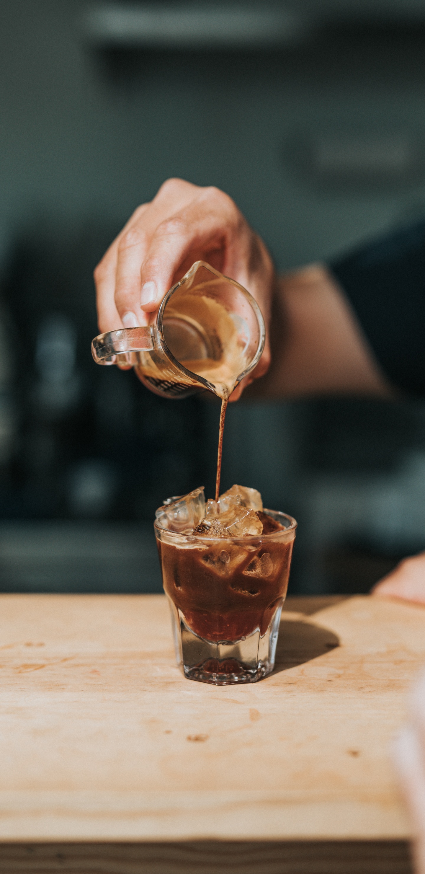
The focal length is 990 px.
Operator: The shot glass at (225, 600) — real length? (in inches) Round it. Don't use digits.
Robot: Four inches
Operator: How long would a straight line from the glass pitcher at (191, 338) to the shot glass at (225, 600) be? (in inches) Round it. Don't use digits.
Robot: Six inches
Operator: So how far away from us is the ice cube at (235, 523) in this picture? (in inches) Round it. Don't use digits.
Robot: Twenty inches
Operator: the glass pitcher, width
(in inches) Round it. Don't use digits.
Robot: Three inches
